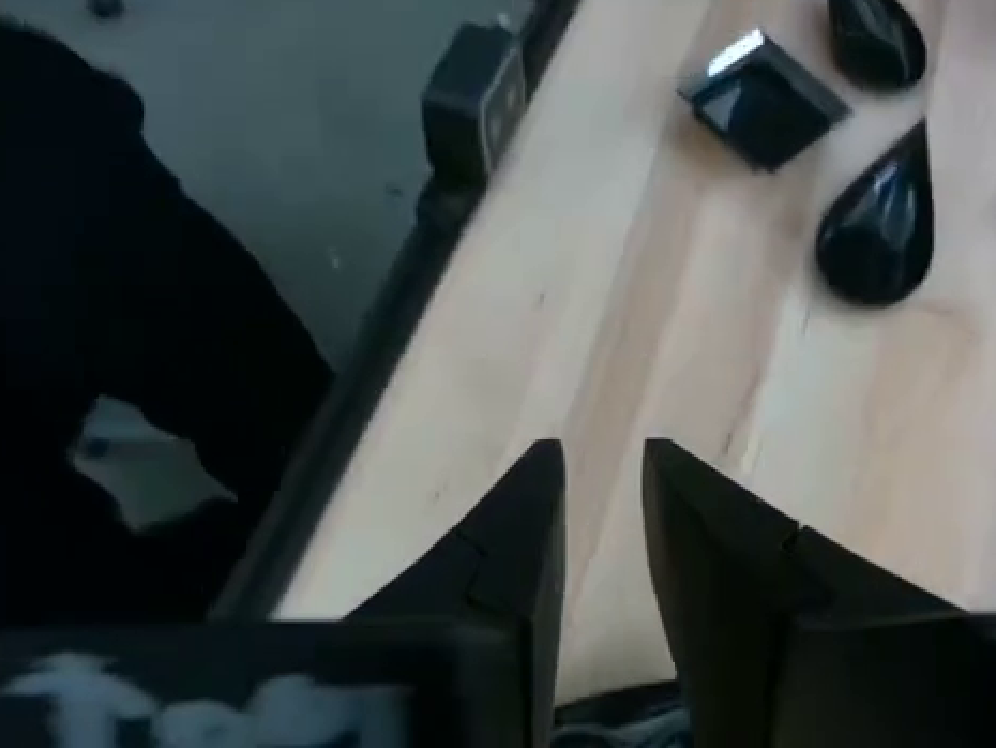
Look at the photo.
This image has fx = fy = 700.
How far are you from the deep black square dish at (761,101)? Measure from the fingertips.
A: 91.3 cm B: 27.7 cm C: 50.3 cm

B: 27.7 cm

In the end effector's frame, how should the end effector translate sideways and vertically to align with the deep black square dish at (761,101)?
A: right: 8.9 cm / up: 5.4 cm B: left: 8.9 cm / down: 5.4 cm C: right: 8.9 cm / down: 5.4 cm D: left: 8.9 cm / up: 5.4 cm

A: right: 8.9 cm / up: 5.4 cm

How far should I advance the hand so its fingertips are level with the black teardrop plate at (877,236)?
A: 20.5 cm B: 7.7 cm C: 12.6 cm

A: 20.5 cm

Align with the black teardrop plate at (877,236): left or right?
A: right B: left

A: right

